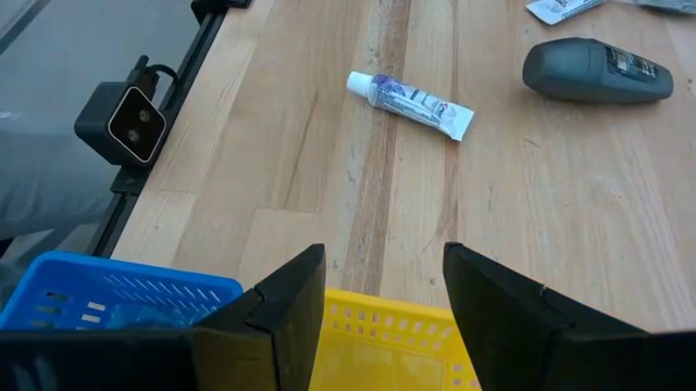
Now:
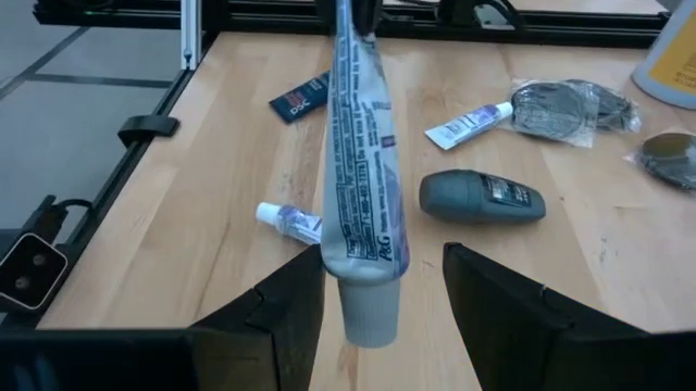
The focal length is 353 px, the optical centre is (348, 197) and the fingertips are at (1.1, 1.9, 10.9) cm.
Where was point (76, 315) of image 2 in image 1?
[179, 179]
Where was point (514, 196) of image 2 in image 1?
[641, 69]
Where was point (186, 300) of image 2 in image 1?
[279, 171]
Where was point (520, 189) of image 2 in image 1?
[647, 63]
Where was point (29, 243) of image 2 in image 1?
[135, 98]
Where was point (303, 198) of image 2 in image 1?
[393, 72]
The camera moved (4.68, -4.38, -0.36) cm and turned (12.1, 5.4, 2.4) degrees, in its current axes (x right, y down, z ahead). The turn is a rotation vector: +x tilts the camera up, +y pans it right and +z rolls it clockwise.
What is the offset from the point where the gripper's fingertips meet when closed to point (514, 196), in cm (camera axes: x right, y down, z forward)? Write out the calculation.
Match in image 1: (641, 69)
Lens distortion: small
With the camera's turn undone = (641, 69) rotated by (-12.1, -5.4, -2.4) degrees = (572, 144)
Shift in x = 572 − 514 = 58 px
Pixels from centre = 572 − 348 = 224 px
Depth = (focal length × move right − pixels from centre × move ahead) ÷ shift = (353 × 4.68 − 224 × (-0.36)) ÷ 58 = (1652.04 − (-80.64)) ÷ 58 = 1732.68 ÷ 58 = 29.9 cm
Right of the camera = (x − centre x) × depth ÷ focal length = (514 − 348) × 29.9 ÷ 353 = 14.1 cm
Down from the camera = (y − centre y) × depth ÷ focal length = (196 − 197) × 29.9 ÷ 353 = -0.1 cm
From the fingertips = (right, down, depth) − fingertips = (14.1, -0.1, 29.9) − (1.1, 1.9, 10.9) = (13.0, -2.0, 19.0) cm
Would closing now pinch that exact spot? no
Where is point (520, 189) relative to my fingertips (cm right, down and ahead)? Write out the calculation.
Match in image 1: (647, 63)
Lens distortion: small
With the camera's turn undone = (647, 63) rotated by (-12.1, -5.4, -2.4) degrees = (576, 139)
Shift in x = 576 − 520 = 56 px
Pixels from centre = 576 − 348 = 228 px
Depth = (focal length × move right − pixels from centre × move ahead) ÷ shift = (353 × 4.68 − 228 × (-0.36)) ÷ 56 = (1652.04 − (-82.08)) ÷ 56 = 1734.12 ÷ 56 = 31.0 cm
Right of the camera = (x − centre x) × depth ÷ focal length = (520 − 348) × 31.0 ÷ 353 = 15.1 cm
Down from the camera = (y − centre y) × depth ÷ focal length = (189 − 197) × 31.0 ÷ 353 = -0.7 cm
From the fingertips = (right, down, depth) − fingertips = (15.1, -0.7, 31.0) − (1.1, 1.9, 10.9) = (14.0, -2.6, 20.1) cm
Would closing now pinch that exact spot? no
